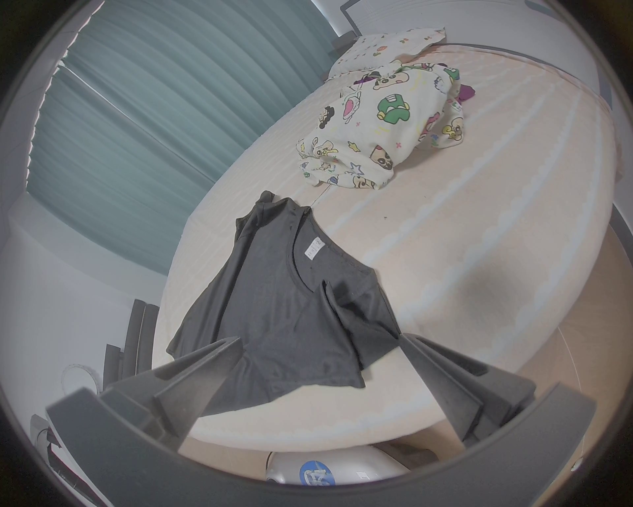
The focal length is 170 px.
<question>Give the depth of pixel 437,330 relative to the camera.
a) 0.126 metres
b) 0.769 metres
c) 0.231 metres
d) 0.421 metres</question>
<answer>a)</answer>
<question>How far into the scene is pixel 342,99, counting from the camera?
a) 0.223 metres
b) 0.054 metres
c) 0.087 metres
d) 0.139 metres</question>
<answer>a)</answer>
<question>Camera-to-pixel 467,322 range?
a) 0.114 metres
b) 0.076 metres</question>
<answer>a)</answer>
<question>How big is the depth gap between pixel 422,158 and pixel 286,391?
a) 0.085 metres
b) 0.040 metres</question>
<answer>b)</answer>
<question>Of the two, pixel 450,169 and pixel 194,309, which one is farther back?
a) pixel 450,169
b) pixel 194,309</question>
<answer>b)</answer>
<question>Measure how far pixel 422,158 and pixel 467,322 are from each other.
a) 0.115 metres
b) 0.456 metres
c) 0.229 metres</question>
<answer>c)</answer>
